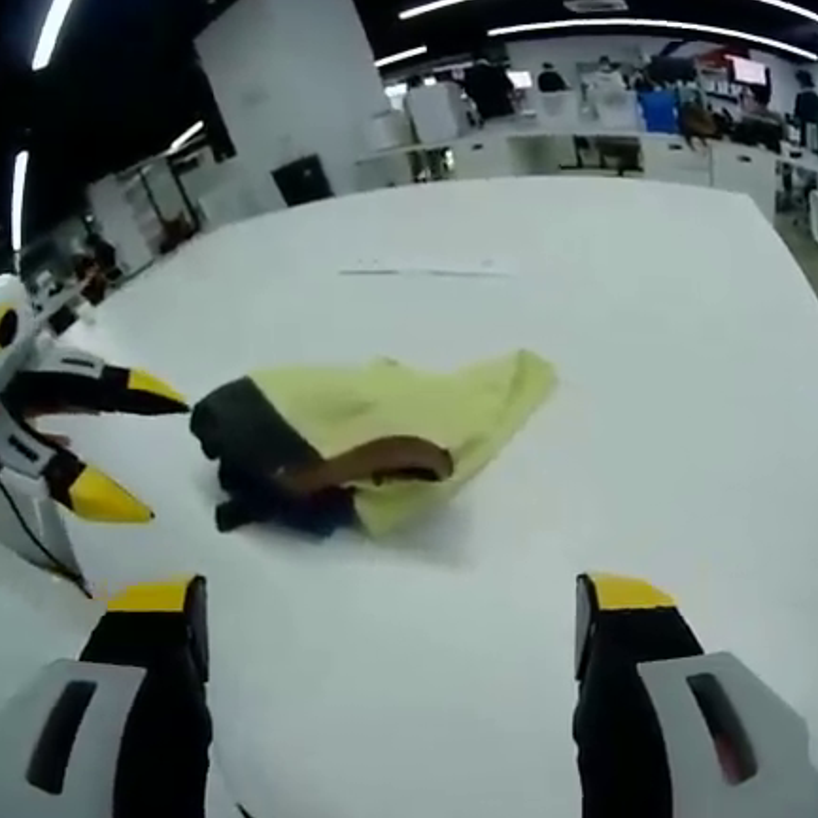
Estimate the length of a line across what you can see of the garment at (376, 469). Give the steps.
True span ≈ 12.1 cm
Edges: (370, 364), (380, 533)
Span in the image = sqrt((380 - 370)^2 + (533 - 364)^2) = 169 px
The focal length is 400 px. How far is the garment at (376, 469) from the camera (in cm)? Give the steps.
Distance = focal length * true span / span in the image = 400 * 12.1 / 169 = 28.6 cm
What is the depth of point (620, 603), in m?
0.079
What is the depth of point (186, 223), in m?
4.974
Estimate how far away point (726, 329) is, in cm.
29.1
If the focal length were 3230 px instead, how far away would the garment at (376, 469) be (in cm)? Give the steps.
Distance = focal length * true span / span in the image = 3230 * 12.1 / 169 = 231.3 cm
